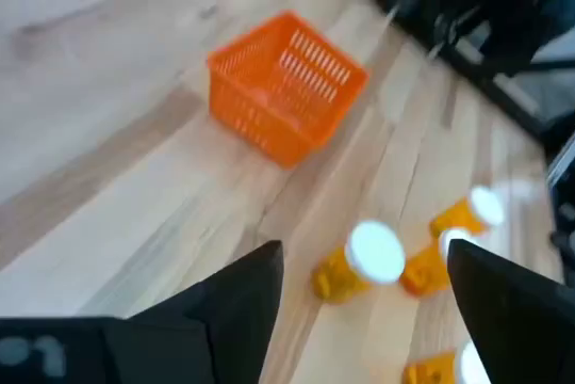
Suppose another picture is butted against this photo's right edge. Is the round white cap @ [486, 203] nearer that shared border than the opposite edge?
yes
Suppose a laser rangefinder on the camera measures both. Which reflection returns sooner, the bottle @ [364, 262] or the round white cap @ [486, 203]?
the bottle
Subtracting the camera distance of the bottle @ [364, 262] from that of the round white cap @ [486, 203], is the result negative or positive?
positive
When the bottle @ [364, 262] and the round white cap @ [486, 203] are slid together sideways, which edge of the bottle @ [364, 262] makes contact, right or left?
right
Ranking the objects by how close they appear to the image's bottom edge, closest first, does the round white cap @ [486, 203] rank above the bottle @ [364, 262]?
no
